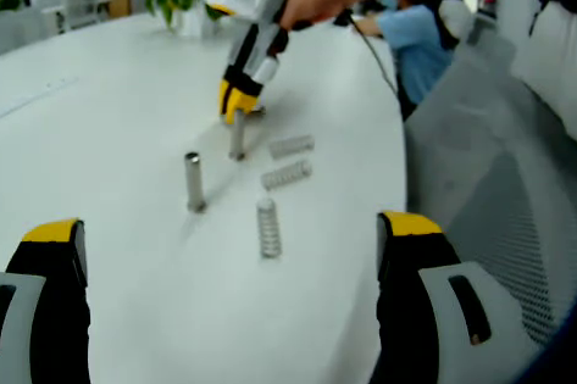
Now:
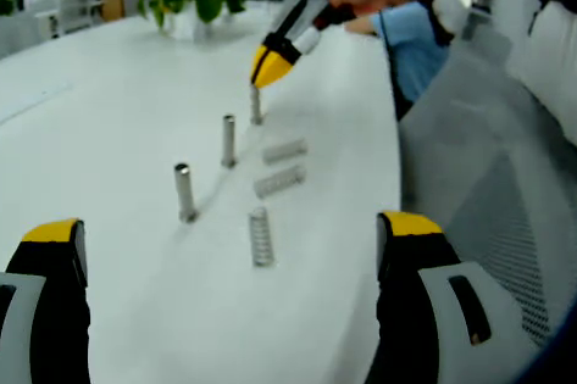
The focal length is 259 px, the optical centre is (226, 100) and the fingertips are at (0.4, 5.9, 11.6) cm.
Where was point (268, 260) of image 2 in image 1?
[275, 252]
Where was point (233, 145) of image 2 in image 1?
[242, 138]
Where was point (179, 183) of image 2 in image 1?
[189, 172]
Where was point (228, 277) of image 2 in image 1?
[234, 270]
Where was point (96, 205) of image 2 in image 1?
[101, 198]
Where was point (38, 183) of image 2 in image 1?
[40, 177]
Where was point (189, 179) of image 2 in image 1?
[199, 168]
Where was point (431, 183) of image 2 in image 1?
[435, 182]
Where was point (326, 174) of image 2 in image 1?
[331, 169]
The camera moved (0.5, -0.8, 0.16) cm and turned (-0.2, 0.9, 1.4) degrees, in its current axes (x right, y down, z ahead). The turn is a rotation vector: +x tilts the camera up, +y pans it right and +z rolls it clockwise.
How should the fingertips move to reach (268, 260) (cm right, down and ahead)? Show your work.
Same point in image 1: (275, 252)
Lens distortion: too large to triangulate
Estimated depth ≈ 17.0 cm
Right of the camera ≈ 3.2 cm
Down from the camera ≈ 12.4 cm
From the fingertips = (right, down, depth) − fingertips = (3.2, 12.4, 17.0) − (0.4, 5.9, 11.6) = (2.8, 6.5, 5.4) cm
Between the fingers? no
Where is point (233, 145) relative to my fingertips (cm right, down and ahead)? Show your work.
Same point in image 1: (242, 138)
Lens distortion: small
Corrected for the turn = (242, 138) rotated by (0.2, -0.9, -1.4) degrees = (239, 137)
Parallax in y = 137 − 145 = -8 px, too small to triangulate
Estimated depth ≈ 26.1 cm
Right of the camera = (x − centre x) × depth / focal length = (233 − 226) × 26.1 / 259 = 0.7 cm
Down from the camera = (y − centre y) × depth / focal length = (145 − 100) × 26.1 / 259 = 4.5 cm
From the fingertips = (right, down, depth) − fingertips = (0.7, 4.5, 26.1) − (0.4, 5.9, 11.6) = (0.3, -1.4, 14.5) cm
Between the fingers? no
